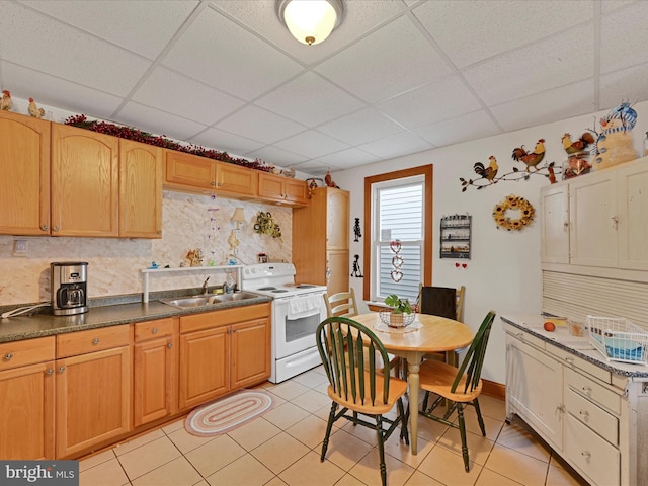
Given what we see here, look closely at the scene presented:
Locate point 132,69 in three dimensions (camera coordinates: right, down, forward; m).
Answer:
(-1.20, -1.08, 1.85)

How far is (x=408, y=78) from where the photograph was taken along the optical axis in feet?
6.39

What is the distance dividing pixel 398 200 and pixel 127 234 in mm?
2983

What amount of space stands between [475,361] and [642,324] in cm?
95

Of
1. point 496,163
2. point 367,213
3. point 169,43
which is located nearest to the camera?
point 169,43

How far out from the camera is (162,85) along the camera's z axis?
2.03 metres

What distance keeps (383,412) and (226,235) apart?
8.40 ft

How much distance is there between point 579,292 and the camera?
2189mm

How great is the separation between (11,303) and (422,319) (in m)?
3.27

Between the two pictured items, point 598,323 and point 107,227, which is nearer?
point 598,323

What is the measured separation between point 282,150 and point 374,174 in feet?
4.22

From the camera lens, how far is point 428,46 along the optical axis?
1.63 m

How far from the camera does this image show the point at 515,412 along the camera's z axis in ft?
7.64

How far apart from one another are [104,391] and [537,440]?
10.3 ft

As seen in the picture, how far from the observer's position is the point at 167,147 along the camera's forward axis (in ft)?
9.08

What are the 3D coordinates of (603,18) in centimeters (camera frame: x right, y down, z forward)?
(135, -108, 143)

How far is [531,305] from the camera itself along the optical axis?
276 centimetres

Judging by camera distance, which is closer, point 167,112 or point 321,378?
point 167,112

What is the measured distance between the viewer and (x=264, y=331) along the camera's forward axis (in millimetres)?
3100

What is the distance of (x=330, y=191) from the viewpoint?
3.96 meters

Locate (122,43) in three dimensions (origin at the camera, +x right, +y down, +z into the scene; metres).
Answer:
(-1.10, -1.09, 1.61)

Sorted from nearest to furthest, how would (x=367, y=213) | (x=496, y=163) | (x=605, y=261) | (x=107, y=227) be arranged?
1. (x=605, y=261)
2. (x=107, y=227)
3. (x=496, y=163)
4. (x=367, y=213)
